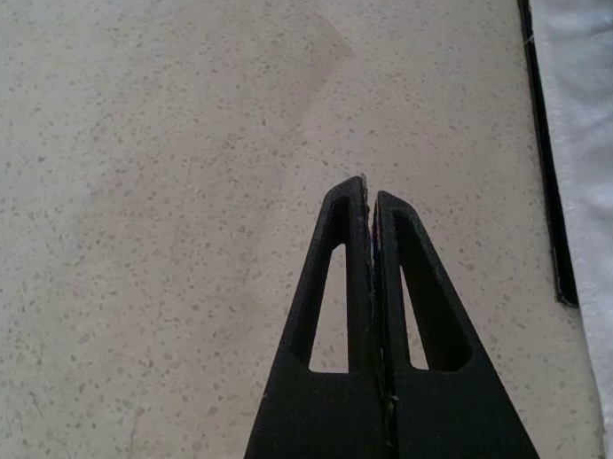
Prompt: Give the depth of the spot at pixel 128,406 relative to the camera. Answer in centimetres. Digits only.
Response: 26.1

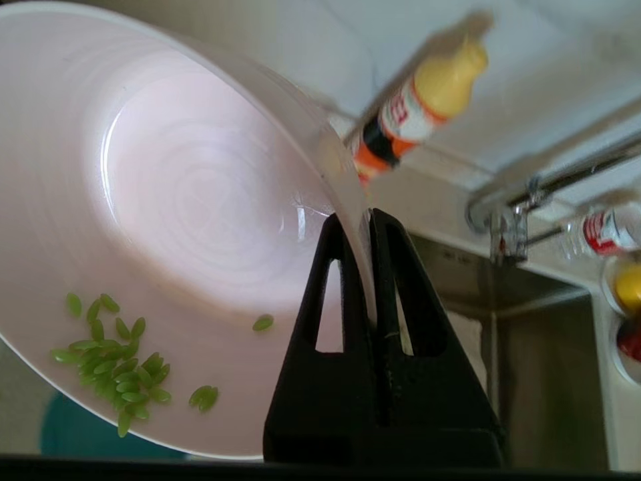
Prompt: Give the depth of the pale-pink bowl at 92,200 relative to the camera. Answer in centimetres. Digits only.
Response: 15.1

